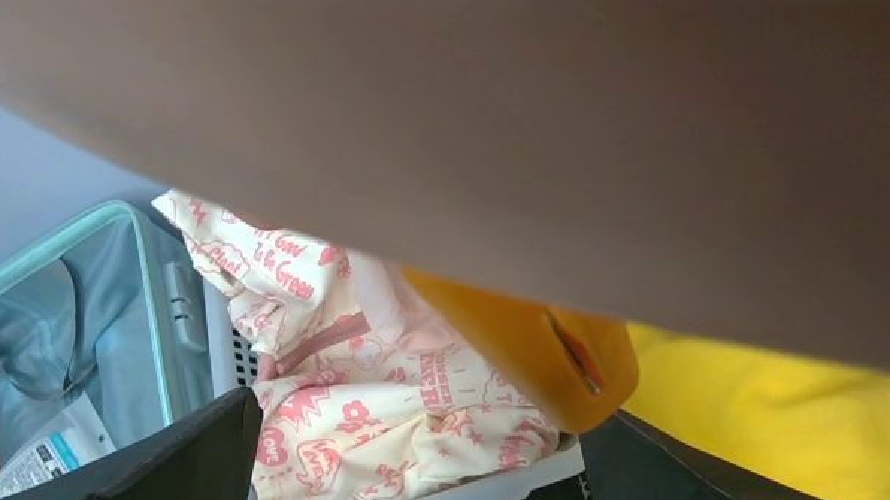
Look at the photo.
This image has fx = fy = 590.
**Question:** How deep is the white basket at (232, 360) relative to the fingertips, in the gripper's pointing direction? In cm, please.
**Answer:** The approach-axis offset between the TCP and the white basket at (232, 360) is 19.3 cm.

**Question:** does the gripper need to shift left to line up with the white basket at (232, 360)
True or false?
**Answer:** true

